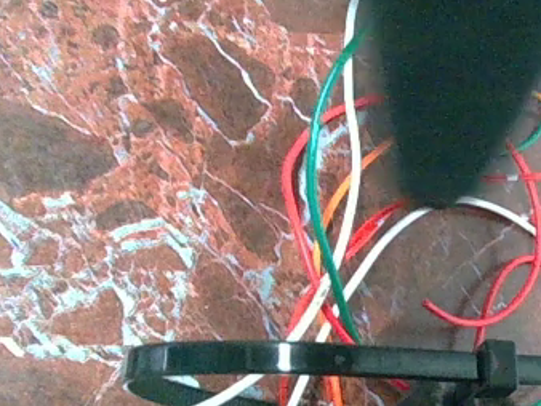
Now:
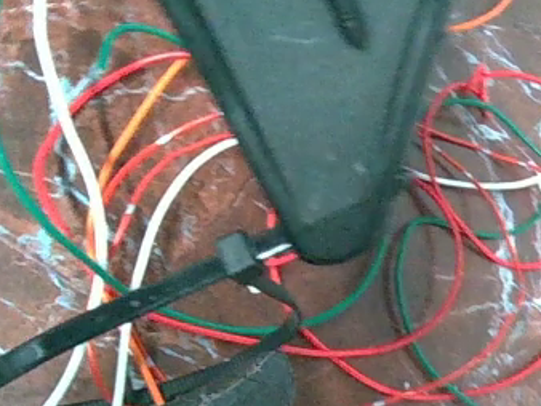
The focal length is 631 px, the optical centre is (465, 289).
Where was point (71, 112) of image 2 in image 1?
[322, 156]
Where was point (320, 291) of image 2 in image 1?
hidden
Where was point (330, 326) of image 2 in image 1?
out of view
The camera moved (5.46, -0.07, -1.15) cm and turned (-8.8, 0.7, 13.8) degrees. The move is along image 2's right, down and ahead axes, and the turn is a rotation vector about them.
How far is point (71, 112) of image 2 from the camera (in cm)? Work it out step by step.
In image 1: (322, 156)
Lens distortion: too large to triangulate
Depth by eye ≈ 16.0 cm
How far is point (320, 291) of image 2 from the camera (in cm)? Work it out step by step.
In image 1: hidden, so can't triangulate
Depth by eye ≈ 18.7 cm
